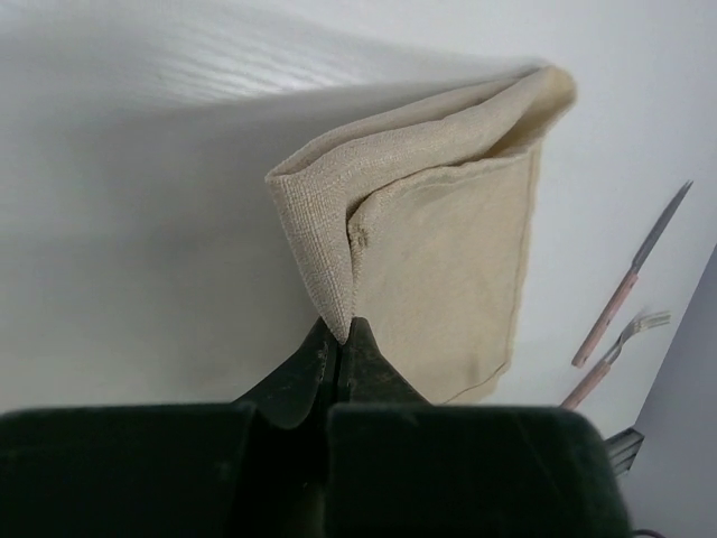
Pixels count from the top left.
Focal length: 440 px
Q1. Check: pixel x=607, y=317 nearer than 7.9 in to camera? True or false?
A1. false

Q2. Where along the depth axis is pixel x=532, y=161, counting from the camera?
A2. 11.6 in

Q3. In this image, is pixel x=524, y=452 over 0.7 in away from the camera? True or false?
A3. true

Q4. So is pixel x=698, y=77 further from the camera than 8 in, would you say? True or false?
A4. true

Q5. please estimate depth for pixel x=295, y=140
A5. 7.9 in

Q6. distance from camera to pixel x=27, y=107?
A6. 5.7 in

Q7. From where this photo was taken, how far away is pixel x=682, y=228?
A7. 19.9 in

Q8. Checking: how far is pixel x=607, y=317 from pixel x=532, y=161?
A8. 9.9 in

